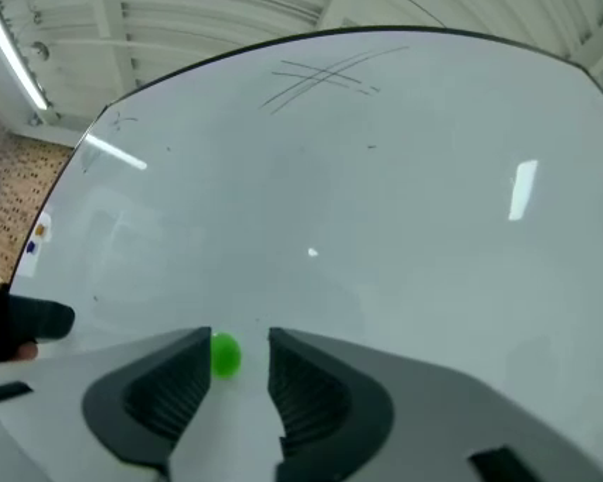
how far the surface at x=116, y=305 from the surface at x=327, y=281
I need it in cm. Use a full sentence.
A straight line from the surface at x=116, y=305 to the surface at x=327, y=281 would be 22 centimeters long.
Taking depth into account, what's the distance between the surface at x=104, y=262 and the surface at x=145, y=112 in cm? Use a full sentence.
The Euclidean distance from the surface at x=104, y=262 to the surface at x=145, y=112 measures 33 centimeters.
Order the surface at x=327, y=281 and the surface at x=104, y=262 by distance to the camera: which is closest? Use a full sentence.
The nearer to the camera, of the surface at x=327, y=281 and the surface at x=104, y=262, is the surface at x=327, y=281.
